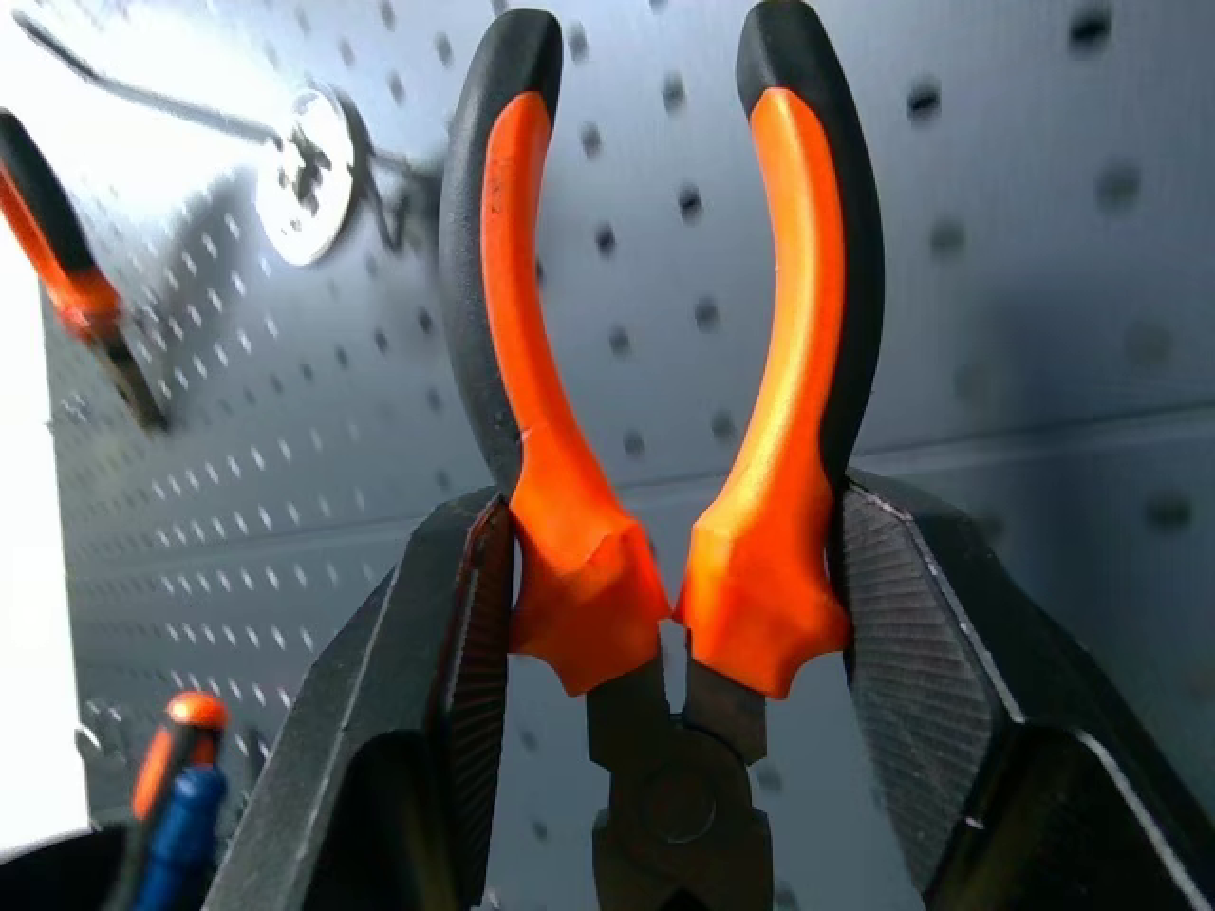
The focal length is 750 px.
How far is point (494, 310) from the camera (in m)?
0.09
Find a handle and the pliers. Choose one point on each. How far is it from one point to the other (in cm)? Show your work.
Handle: at (593, 602), depth ≈ 8.3 cm
Pliers: at (680, 836), depth ≈ 8.1 cm
Difference across the image ≈ 2.7 cm
Depth difference = 8.3 - 8.1 = 0.2 cm
Total distance = √(difference across the image² + depth difference²) = √(2.7² + 0.2²) = 2.7 cm
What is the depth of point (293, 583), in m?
0.28
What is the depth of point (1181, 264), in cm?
10.7
